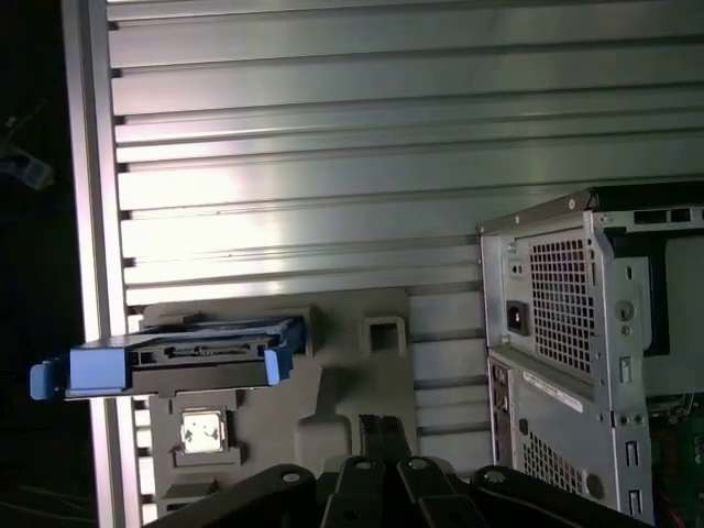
**Question:** how far away is the disk at (x=177, y=356) from the camera in this shot
**Answer:** 20.8 cm.

**Question:** how far away is the point at (x=561, y=386) from the camera in this shot
**Answer:** 23.8 cm.

**Question:** how far away is the point at (x=548, y=178) from the camera in this shot
**Answer:** 36.8 cm.

**Question:** how far away is the point at (x=443, y=17) from the camera in this shot
**Answer:** 36.5 cm.

**Question:** how far away is the point at (x=392, y=142) from the camera in this shot
**Answer:** 36.5 cm.

**Question:** how far away is the point at (x=113, y=153) from the camera in this shot
**Answer:** 35.9 cm.

**Question:** Depth of the point at (x=685, y=292) from the viewer?
**Answer:** 21.0 cm.

**Question:** Find the depth of the point at (x=438, y=364).
**Answer:** 36.6 cm.

